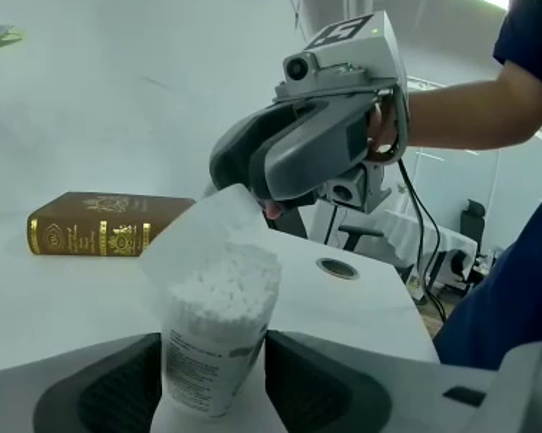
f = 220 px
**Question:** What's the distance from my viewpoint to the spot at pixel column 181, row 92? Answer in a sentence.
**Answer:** It's roughly 583 millimetres from the lens.

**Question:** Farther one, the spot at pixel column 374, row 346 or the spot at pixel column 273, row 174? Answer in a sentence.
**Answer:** The spot at pixel column 374, row 346, it's more distant.

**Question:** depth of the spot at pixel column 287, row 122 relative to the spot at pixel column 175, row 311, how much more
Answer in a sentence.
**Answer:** The gap is 96 millimetres.

